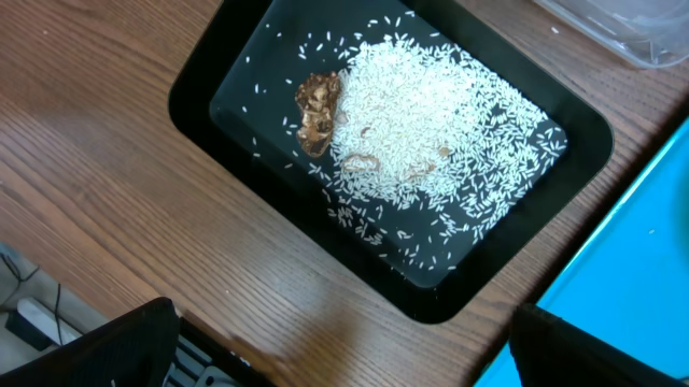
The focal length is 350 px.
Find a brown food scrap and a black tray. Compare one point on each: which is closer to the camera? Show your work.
Brown food scrap: at (317, 96), depth ≈ 25.3 cm
Black tray: at (432, 296), depth ≈ 28.6 cm
Depths: 25.3 < 28.6
Closer to the camera: brown food scrap
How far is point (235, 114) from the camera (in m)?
0.294
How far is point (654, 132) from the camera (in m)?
0.244
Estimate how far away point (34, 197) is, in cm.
35.3
